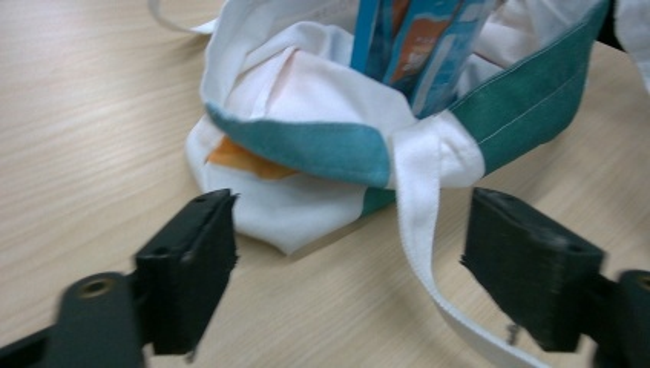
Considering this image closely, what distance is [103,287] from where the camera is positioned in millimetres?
64

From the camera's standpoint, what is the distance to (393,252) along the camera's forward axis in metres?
0.196

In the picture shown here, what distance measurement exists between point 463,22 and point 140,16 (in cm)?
33.8

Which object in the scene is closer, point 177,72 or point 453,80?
point 453,80

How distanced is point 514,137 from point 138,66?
11.83 inches

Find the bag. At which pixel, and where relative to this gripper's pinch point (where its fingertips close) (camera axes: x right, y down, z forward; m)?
(307, 146), offset (-0.018, -0.024, 0.047)

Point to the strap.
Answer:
[430, 253]

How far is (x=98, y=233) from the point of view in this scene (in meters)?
0.180

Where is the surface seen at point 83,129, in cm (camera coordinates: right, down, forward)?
(-16.9, -3.8, 23.2)

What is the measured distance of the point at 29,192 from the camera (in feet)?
0.629

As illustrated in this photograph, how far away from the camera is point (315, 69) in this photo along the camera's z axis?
0.676 feet

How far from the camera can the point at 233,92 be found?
0.212 m

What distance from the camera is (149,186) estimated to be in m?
0.206

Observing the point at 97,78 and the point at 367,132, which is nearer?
the point at 367,132

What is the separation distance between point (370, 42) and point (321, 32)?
0.165 feet

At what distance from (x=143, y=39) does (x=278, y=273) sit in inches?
11.29

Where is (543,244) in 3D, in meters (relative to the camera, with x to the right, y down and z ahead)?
(0.047, 0.013, 0.070)

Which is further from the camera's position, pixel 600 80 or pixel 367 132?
pixel 600 80

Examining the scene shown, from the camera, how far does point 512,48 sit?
0.292m
